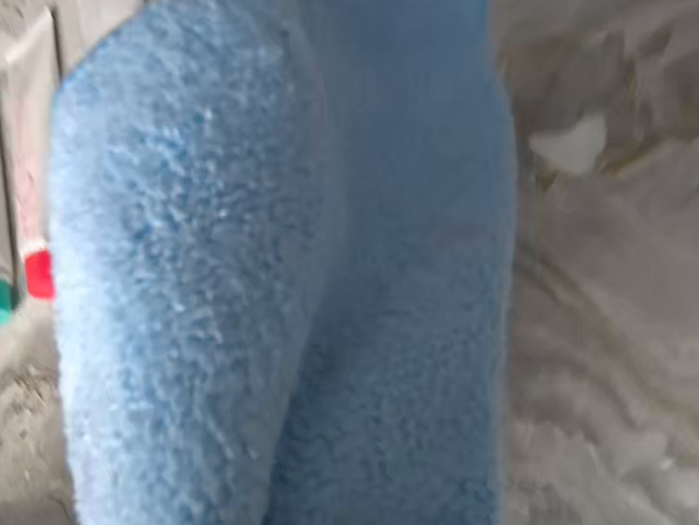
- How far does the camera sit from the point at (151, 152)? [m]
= 0.082
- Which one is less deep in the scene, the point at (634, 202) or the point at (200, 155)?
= point at (200, 155)
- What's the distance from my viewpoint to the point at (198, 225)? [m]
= 0.080
